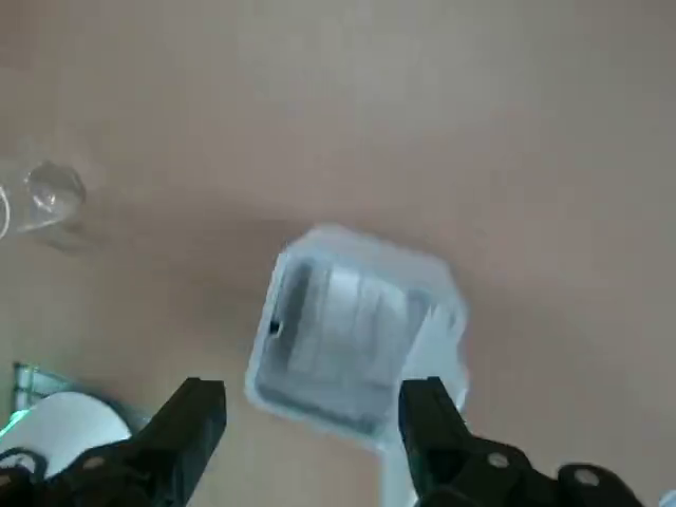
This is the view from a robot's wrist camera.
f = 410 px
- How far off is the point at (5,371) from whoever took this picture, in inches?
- About 21.0in.
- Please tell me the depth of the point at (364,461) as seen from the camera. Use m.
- About 0.489m.
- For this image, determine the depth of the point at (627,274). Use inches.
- About 15.2in.
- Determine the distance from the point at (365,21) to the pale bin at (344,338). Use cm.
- About 28.9cm.
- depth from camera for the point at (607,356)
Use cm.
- About 41.0cm.
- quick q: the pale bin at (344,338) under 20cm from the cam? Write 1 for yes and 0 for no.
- 0
